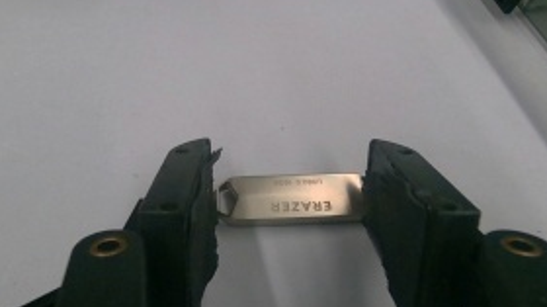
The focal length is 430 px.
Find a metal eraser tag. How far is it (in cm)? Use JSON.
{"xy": [292, 196], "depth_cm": 9.4}
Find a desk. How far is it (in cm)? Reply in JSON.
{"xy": [137, 30], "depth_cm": 14.5}
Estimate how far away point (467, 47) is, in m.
0.141
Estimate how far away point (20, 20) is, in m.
0.147
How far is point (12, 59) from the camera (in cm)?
13.8
